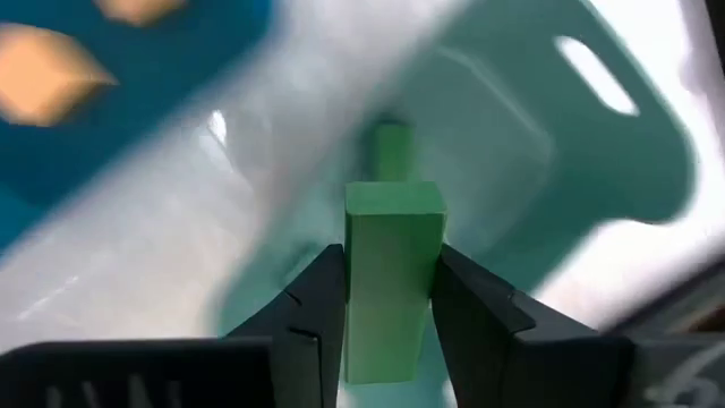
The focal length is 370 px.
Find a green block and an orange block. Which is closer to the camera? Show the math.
Green block: pixel (397, 210), depth: about 8.9 cm
Orange block: pixel (51, 73), depth: about 16.0 cm
Depths: 8.9 < 16.0
Closer to the camera: green block
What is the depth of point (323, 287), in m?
0.076
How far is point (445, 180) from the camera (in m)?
0.234
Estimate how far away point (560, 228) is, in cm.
24.2
